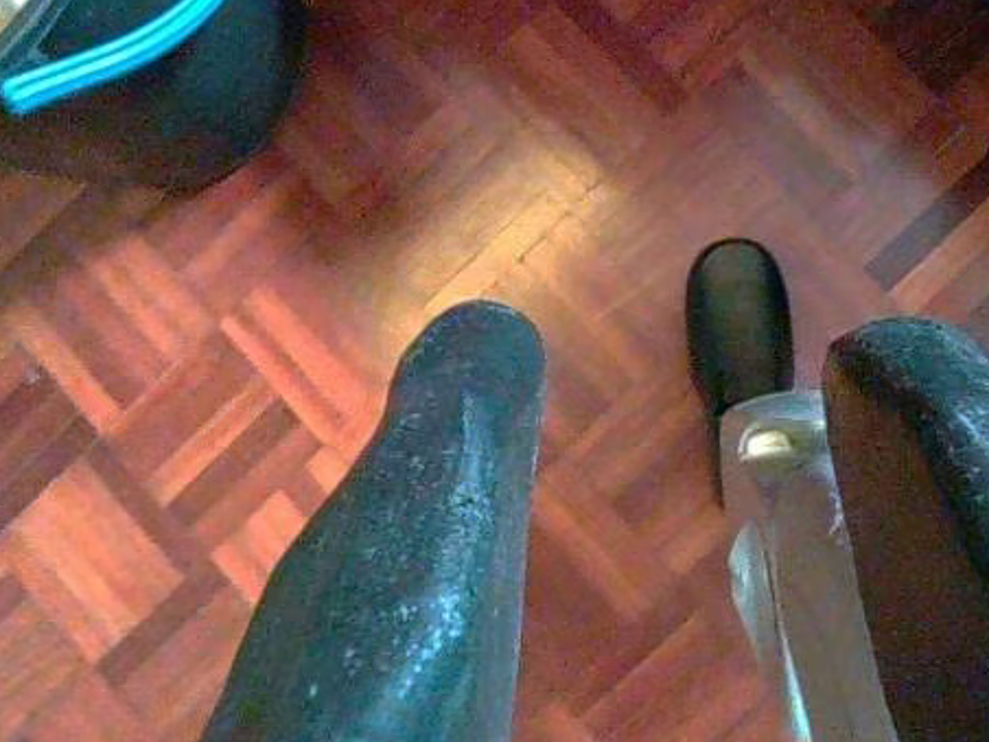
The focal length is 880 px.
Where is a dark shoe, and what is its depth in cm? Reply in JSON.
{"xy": [736, 294], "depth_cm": 62.0}
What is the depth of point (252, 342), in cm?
67.1
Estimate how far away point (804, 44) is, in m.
0.646
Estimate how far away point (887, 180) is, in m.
0.640
